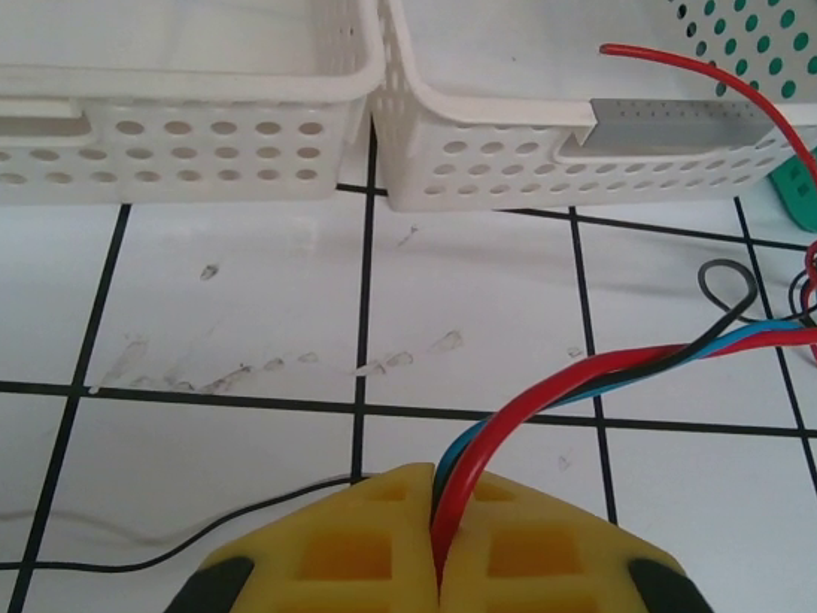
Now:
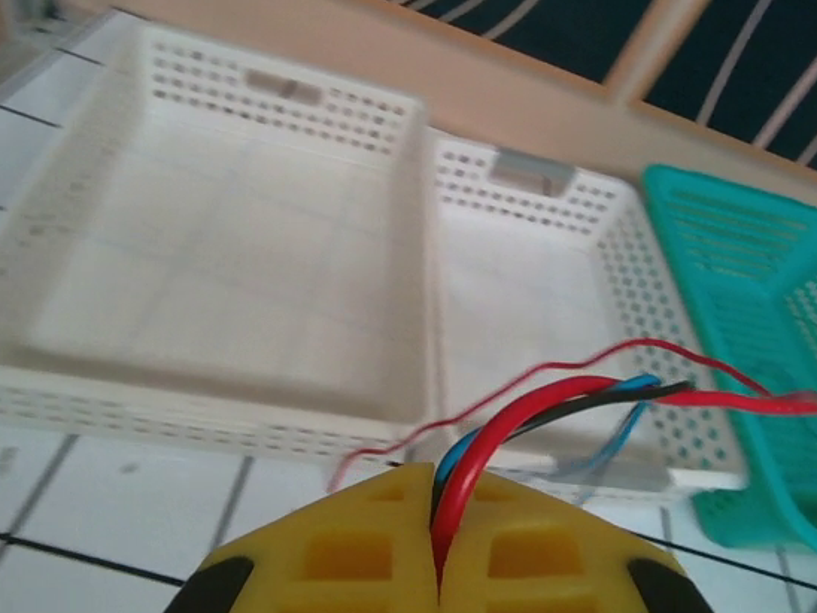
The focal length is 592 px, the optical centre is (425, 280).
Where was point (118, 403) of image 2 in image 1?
out of view
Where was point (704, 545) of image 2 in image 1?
[793, 235]
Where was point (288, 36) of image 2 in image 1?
out of view
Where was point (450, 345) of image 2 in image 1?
[411, 25]
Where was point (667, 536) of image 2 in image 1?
[744, 230]
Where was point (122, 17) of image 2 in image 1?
out of view
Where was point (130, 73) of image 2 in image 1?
out of view
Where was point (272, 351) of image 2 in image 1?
[138, 59]
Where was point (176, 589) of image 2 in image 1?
[41, 396]
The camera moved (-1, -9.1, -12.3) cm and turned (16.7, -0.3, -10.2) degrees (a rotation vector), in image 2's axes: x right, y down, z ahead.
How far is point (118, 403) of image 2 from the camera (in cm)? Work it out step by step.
In image 1: out of view, so can't triangulate
Estimated depth ≈ 28.9 cm
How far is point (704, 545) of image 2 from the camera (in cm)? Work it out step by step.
In image 1: (793, 235)
Lens distortion: small
Corrected for the turn = (793, 235) rotated by (-16.7, 0.3, 10.2) degrees = (798, 479)
Parallax in x = 798 - 704 = 94 px
Pixels from centre = 798 - 425 = 373 px
Depth = (focal length * move right - pixels from centre * move ahead) / parallax = (592 * (-1) - 373 * (-12.3)) / 94 = (-592 - (-4587.9)) / 94 = 3995.9 / 94 = 42.5 cm
